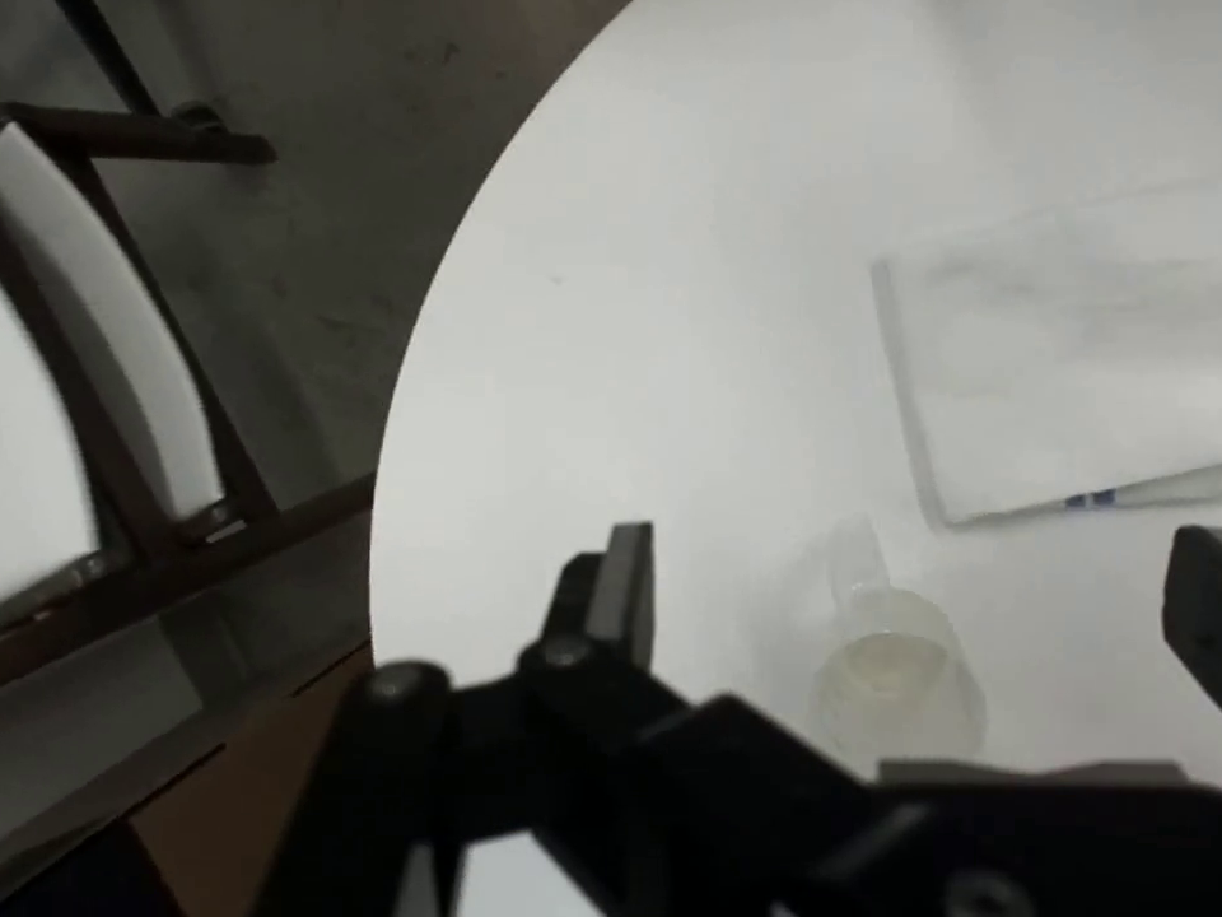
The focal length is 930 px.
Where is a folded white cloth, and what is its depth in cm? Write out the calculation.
Location: (1086, 357)
Edge pixels: (1063, 207), (1120, 491)
Size in pixels = √((1120 - 1063)² + (491 - 207)²) = 290 px
Physical size ≈ 14.1 cm
Depth = focal length × physical size / size in pixels = 930 × 14.1 / 290 = 45.2 cm
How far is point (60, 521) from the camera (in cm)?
72.4
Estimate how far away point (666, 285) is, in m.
0.509
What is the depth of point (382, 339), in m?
1.409
